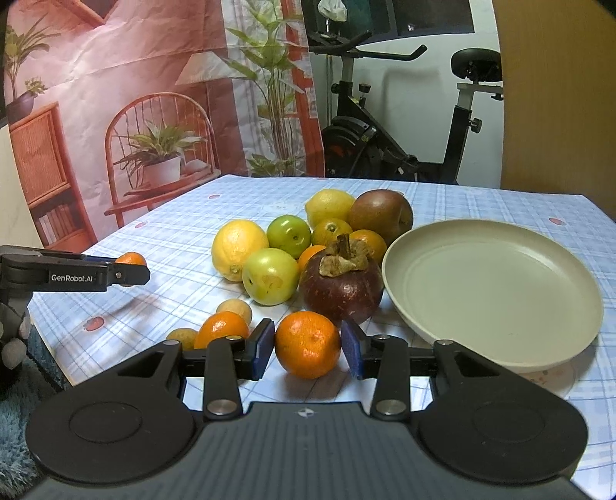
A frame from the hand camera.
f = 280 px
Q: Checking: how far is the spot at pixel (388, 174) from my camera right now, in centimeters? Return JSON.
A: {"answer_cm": 119.4}
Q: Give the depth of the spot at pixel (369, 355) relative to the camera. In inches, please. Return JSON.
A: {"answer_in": 3.6}
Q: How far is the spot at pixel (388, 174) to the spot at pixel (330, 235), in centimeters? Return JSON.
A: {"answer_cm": 104.3}
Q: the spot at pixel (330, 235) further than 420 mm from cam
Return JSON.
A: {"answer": false}
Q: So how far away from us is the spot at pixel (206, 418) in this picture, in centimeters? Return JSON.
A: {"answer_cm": 5.2}
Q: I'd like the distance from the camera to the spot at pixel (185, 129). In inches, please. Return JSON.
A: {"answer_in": 35.1}
